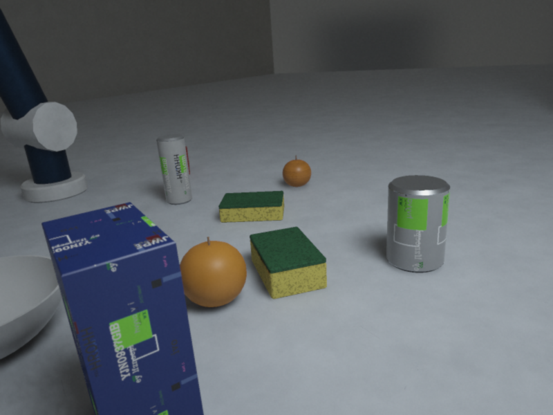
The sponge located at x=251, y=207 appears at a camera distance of 0.727 metres.
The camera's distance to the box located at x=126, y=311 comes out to 0.252 metres.
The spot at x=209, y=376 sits 0.388 metres from the camera.
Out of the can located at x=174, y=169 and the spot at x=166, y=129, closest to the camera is the can located at x=174, y=169.
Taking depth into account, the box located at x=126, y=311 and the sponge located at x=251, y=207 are 0.481 metres apart.
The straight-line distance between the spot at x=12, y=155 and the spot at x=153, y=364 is 1.463 metres.
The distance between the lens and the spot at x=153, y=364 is 0.272 metres.
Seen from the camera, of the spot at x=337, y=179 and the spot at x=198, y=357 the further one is the spot at x=337, y=179.
